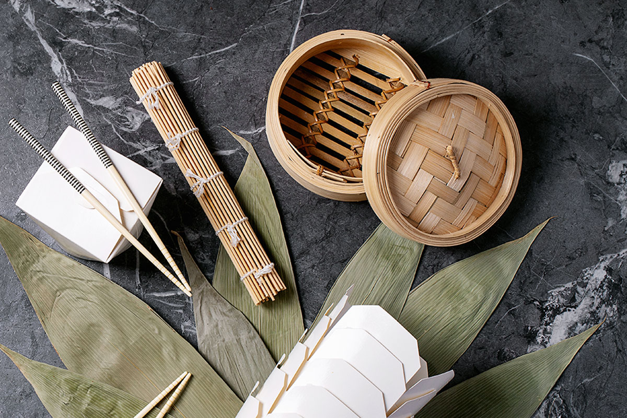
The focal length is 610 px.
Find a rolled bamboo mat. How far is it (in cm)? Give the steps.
Location: (206, 182)
Edge pixels: (141, 65), (273, 298)
Size in pixels = √((273 - 141)² + (298 - 65)²) = 268 px
True size ≈ 25.4 cm
Depth = focal length · true size / size in pixels = 610 · 25.4 / 268 = 57.8 cm
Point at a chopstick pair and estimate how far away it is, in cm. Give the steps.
Location: (116, 180)
Edge pixels: (52, 85), (189, 294)
Size in pixels = √((189 - 52)² + (294 - 85)²) = 250 px
True size ≈ 21.3 cm
Depth = focal length · true size / size in pixels = 610 · 21.3 / 250 = 52.0 cm
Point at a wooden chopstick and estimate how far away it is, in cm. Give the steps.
Location: (116, 177)
Edge pixels: (54, 83), (189, 290)
Size in pixels = √((189 - 54)² + (290 - 83)²) = 247 px
True size ≈ 21.2 cm
Depth = focal length · true size / size in pixels = 610 · 21.2 / 247 = 52.4 cm
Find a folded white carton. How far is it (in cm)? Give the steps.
Location: (76, 209)
Edge pixels: (26, 185), (147, 213)
Size in pixels = √((147 - 26)² + (213 - 185)²) = 124 px
True size ≈ 10.5 cm
Depth = focal length · true size / size in pixels = 610 · 10.5 / 124 = 51.7 cm
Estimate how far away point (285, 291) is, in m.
0.59
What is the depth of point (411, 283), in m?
0.59
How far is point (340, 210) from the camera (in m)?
0.60
